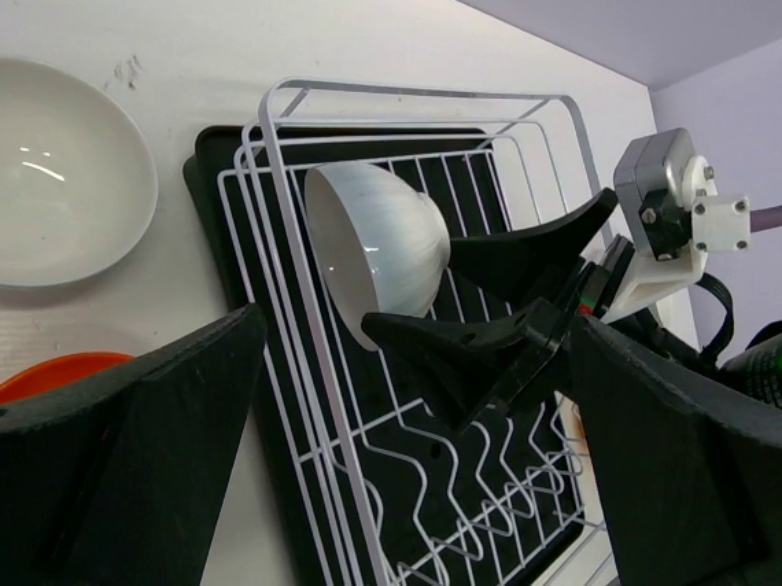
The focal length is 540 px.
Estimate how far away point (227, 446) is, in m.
0.126
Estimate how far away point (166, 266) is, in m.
0.357
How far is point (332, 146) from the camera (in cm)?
41.6
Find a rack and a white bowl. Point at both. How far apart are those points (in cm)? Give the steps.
Rack: pixel (491, 497), depth ≈ 44.6 cm
White bowl: pixel (77, 168), depth ≈ 31.7 cm
Difference in the image plane ≈ 36.3 cm
Depth difference = 44.6 - 31.7 = 12.9 cm
Distance = √(difference in the image plane² + depth difference²) = √(36.3² + 12.9²) = 38.5 cm
